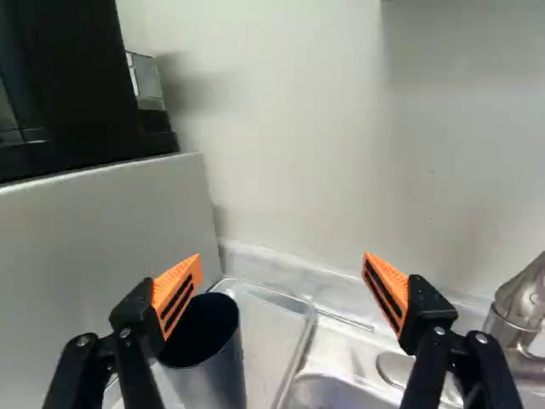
depth at the tray at (277, 319) - 16 inches.
the spot at (106, 187) depth (from camera) - 10 inches.
direct distance the spot at (205, 115)–the tray at (277, 319) - 17 inches.
less depth (the spot at (231, 324) vs the spot at (293, 213)) - The spot at (231, 324).
the spot at (203, 184) camera range - 15 inches.
